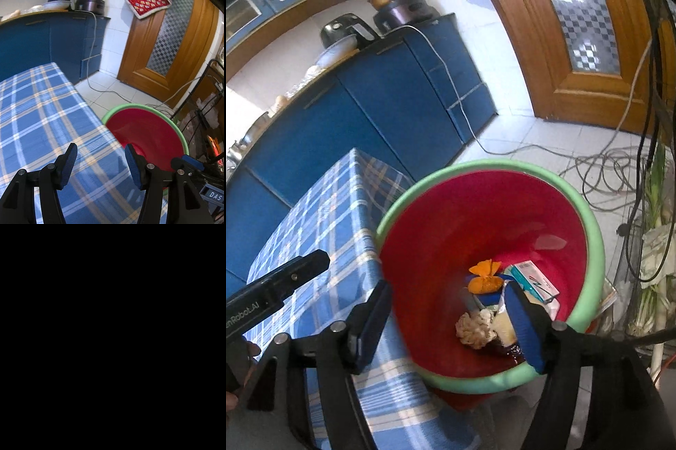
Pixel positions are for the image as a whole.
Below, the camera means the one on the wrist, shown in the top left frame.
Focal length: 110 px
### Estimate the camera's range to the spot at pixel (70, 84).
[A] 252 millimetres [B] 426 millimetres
A

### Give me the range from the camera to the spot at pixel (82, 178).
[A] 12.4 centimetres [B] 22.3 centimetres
A

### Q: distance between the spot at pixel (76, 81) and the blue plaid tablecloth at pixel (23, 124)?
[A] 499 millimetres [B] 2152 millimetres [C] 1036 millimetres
C

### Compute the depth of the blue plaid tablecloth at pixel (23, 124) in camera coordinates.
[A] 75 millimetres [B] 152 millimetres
B

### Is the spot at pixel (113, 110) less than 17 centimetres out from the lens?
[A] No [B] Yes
A

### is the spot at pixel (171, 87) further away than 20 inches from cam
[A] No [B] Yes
B

